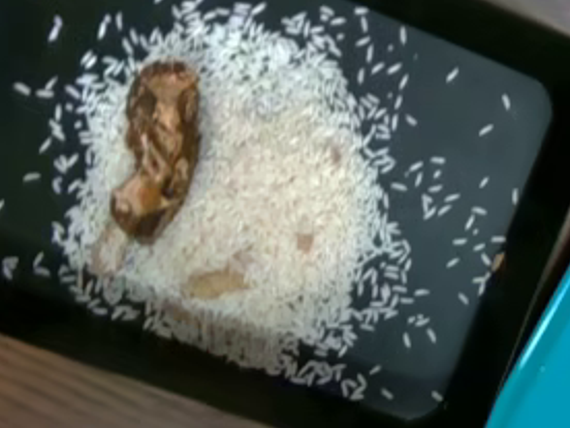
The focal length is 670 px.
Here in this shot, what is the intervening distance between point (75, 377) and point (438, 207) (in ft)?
0.583

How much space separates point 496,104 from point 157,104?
0.469 ft

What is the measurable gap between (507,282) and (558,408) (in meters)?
0.067

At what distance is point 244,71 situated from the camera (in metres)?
0.299

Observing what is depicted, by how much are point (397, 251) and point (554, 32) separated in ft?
0.368

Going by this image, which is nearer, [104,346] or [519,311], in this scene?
[519,311]

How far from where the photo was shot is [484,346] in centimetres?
28.7

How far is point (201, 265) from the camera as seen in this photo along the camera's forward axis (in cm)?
30.0

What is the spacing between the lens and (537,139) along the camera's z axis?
0.291 m

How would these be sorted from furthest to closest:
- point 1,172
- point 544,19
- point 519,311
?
point 1,172, point 544,19, point 519,311

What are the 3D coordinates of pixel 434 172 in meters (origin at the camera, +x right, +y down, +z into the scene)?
(0.067, -0.018, 0.295)

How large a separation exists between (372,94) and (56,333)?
167mm

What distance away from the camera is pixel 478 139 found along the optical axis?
0.963 feet

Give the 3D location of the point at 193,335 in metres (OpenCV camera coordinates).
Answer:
(-0.039, 0.054, 0.304)

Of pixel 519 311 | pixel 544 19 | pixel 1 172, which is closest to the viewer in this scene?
pixel 519 311

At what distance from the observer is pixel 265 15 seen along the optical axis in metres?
0.299

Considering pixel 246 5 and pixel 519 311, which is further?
pixel 246 5

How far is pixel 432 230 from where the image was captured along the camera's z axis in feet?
0.969

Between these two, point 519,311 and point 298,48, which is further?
point 298,48

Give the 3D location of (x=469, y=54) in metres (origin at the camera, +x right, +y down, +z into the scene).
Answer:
(0.082, -0.070, 0.292)

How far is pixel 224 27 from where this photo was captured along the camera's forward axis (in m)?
0.300

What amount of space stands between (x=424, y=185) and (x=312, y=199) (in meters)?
0.050

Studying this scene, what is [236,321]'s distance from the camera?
0.302 metres
